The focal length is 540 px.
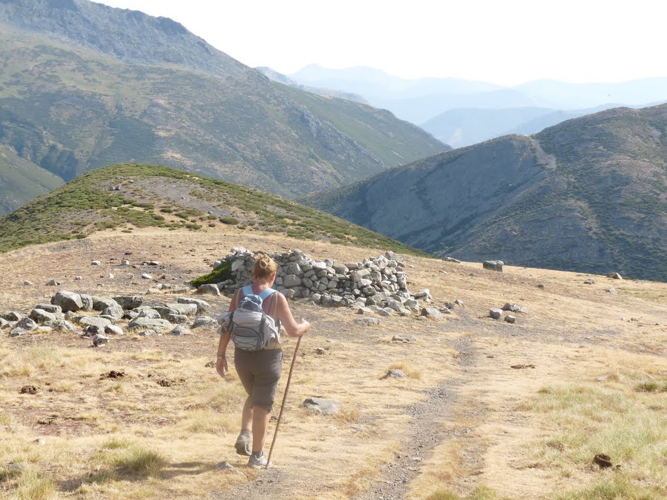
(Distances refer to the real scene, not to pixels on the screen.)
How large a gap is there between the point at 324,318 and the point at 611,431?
12766mm

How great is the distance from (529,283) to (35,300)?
28.9 m

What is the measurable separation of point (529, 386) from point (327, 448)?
22.7ft

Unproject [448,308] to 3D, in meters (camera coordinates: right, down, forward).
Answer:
(5.30, 2.69, 24.78)

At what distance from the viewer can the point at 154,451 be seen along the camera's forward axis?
6945 millimetres

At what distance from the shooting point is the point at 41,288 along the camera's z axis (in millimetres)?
22125

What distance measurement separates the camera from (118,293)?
21.3 m

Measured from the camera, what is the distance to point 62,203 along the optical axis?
49438 millimetres

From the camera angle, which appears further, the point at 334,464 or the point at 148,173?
the point at 148,173

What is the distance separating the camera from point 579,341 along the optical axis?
2170cm

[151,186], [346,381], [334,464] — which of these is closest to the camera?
[334,464]

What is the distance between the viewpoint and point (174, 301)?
64.4ft

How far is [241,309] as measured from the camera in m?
6.55

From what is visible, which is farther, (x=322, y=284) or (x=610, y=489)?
(x=322, y=284)

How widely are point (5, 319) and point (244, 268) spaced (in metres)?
10.2

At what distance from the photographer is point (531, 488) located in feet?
21.4

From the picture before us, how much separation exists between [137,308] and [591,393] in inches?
542

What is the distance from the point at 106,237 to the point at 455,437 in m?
32.2

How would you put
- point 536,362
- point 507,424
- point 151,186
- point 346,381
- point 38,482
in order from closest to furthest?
point 38,482
point 507,424
point 346,381
point 536,362
point 151,186

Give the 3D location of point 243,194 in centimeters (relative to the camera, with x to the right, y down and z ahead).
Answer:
(-1023, -636, 6138)

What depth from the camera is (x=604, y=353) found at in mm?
18219

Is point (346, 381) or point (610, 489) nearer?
point (610, 489)

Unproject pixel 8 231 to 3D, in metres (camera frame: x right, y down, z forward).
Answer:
(-27.00, -1.54, 44.69)
